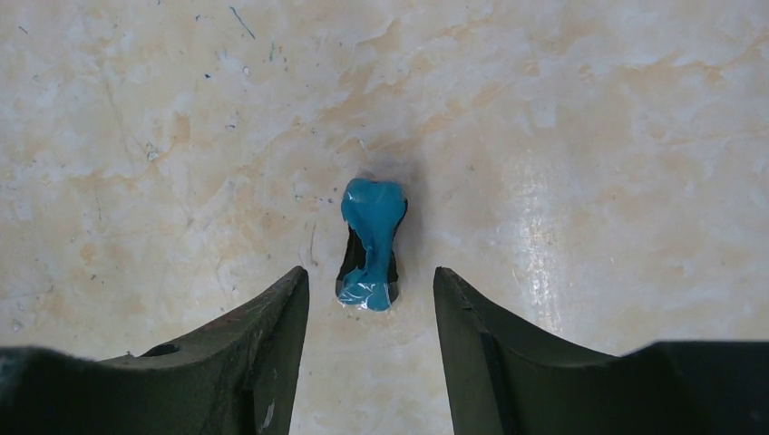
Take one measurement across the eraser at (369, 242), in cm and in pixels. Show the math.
True size ≈ 7.2 cm
Edge pixels: (362, 307), (377, 181)
Size in pixels = √((377 − 362)² + (307 − 181)²) = 127 px
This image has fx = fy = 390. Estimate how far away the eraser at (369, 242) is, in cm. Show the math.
Depth = focal length × true size / size in pixels = 390 × 7.2 / 127 = 22.1 cm
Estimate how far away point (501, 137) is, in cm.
22.4
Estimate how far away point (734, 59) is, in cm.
20.4
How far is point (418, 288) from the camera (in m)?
0.241
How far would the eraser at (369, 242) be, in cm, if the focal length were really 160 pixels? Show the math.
Depth = focal length × true size / size in pixels = 160 × 7.2 / 127 = 9.1 cm
